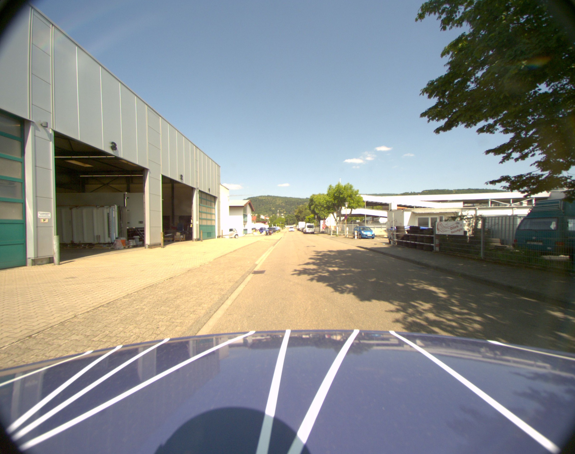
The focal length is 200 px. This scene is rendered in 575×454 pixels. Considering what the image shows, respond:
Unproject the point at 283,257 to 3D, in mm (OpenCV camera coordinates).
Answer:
(-264, 1574, 11101)

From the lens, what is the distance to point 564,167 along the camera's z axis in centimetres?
585

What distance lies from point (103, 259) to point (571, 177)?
1709 cm

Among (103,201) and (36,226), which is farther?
(103,201)

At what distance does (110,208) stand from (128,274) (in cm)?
840

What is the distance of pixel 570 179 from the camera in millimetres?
5986

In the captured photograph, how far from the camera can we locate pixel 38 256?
265 inches

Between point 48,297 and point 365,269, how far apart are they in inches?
345

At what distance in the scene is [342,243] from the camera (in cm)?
1921

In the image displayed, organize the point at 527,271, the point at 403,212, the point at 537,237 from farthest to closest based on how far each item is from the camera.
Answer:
the point at 403,212 > the point at 537,237 > the point at 527,271

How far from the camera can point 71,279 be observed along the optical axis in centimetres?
588

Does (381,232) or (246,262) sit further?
(381,232)

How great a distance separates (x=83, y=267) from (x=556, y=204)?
18.4 metres

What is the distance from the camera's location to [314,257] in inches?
418

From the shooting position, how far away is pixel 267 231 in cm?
3652

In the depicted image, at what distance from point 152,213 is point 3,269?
6.57 meters

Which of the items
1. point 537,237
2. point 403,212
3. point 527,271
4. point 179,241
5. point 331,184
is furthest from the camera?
point 331,184

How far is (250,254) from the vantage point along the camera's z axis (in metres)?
12.3

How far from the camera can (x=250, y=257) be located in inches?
439

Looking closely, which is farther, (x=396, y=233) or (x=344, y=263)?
(x=396, y=233)

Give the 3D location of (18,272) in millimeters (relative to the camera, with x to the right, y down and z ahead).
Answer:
(-8532, 1368, 6381)

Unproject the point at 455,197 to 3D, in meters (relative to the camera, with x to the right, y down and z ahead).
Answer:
(37.44, -7.17, 45.35)

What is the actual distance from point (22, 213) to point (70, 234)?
7505 mm
